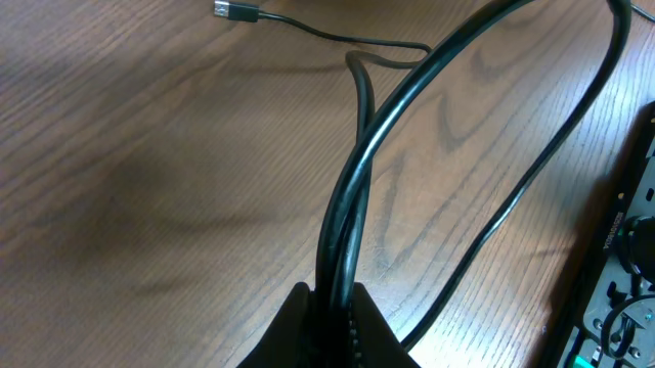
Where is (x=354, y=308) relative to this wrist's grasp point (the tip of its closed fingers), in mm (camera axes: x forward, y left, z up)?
(-19, -7, 5)

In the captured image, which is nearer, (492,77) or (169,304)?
(169,304)

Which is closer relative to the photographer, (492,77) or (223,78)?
(223,78)

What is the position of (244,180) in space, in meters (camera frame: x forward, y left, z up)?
(0.281, 0.072, 0.003)

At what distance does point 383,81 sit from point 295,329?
30.1cm

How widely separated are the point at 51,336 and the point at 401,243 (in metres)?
0.27

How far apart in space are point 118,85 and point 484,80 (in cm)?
35.6

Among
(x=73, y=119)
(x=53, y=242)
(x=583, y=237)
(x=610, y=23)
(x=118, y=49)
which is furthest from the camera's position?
(x=610, y=23)

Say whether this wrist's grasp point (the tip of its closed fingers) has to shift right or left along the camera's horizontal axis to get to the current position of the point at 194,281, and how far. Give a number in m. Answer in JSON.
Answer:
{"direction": "left", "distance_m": 0.103}

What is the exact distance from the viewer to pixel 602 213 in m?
0.34

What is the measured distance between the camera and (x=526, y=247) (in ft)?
1.04

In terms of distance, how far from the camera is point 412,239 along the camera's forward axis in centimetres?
29.7

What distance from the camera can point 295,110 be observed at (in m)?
0.30

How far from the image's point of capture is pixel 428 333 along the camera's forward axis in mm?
280

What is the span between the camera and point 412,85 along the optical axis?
85 mm

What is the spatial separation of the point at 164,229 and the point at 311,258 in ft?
0.39

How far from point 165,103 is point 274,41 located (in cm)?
11.7

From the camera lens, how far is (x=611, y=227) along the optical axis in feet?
1.05

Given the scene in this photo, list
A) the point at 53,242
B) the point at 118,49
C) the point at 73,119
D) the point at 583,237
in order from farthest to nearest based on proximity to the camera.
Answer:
the point at 583,237 > the point at 118,49 > the point at 73,119 > the point at 53,242

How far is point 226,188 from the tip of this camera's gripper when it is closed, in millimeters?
203

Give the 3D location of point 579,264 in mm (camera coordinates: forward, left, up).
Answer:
(324, -246, -79)

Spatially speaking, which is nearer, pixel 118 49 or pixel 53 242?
pixel 53 242

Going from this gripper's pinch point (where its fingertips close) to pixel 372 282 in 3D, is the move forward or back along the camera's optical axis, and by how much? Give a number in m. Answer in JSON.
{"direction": "forward", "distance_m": 0.186}

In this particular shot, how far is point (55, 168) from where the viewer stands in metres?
0.26

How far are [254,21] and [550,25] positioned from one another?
347 millimetres

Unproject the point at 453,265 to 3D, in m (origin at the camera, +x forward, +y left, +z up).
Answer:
(0.299, -0.112, -0.073)

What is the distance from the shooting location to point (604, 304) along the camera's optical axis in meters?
0.29
